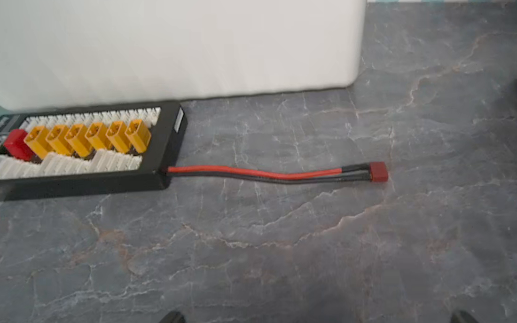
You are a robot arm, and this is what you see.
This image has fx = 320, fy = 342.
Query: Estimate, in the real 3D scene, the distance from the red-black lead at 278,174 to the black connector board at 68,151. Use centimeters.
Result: about 14.9 cm
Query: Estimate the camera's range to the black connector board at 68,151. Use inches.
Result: about 9.7 in
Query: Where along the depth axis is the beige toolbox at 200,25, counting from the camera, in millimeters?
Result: about 225 mm
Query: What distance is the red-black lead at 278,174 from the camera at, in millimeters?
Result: about 210 mm
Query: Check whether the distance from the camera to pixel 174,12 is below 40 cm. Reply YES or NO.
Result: YES
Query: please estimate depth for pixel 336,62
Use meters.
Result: about 0.240 m
